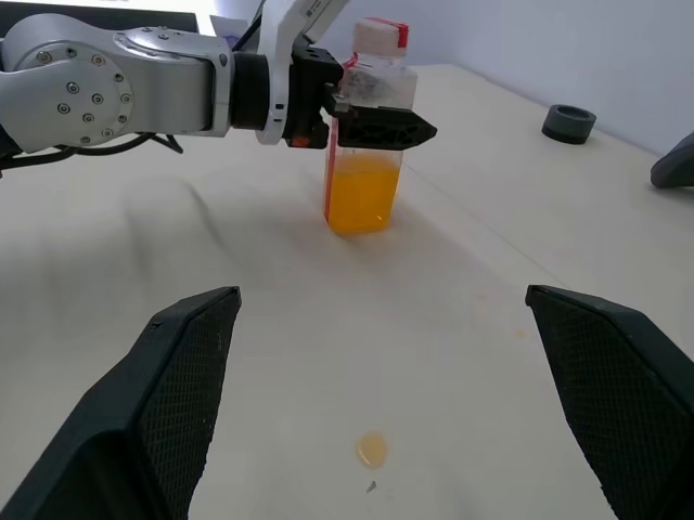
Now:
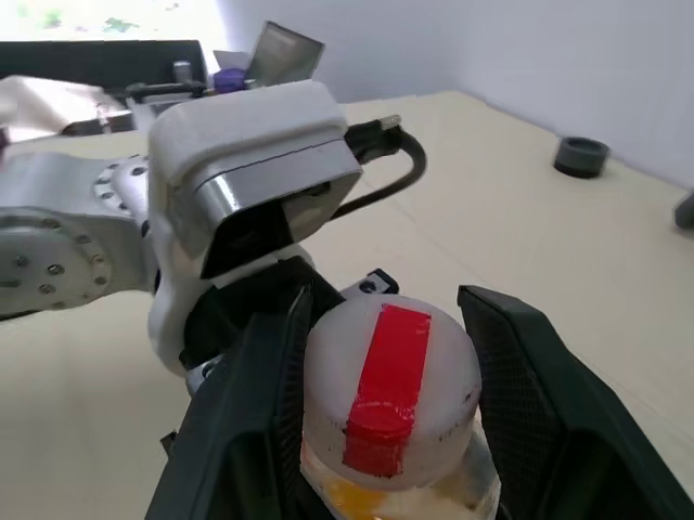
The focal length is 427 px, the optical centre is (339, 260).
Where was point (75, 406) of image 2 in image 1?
[97, 277]
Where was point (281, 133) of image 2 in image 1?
out of view
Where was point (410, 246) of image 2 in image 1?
[409, 182]
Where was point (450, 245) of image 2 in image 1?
[446, 184]
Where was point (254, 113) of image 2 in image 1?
out of view
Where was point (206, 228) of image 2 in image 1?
moved
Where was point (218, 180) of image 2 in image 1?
out of view
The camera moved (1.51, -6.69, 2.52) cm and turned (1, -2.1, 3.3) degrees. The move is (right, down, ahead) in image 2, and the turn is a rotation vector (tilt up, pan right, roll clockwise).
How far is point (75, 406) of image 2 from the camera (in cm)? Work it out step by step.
In image 1: (97, 277)
Lens distortion: small
Without the rotation = (97, 277) rotated by (-1, 2.1, -3.3) degrees = (119, 297)
Parallax in y = 297 - 406 = -109 px
Pixels from centre = 297 - 260 = 37 px
Depth = (focal length · move down - pixels from centre · move ahead) / parallax = (427 · (-6.69) - 37 · 2.52) / (-109) = (-2856.63 - 93.24) / (-109) = -2949.87 / (-109) = 27.1 cm
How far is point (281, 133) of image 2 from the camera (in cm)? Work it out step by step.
In image 1: out of view, so can't triangulate
Estimated depth ≈ 10.0 cm
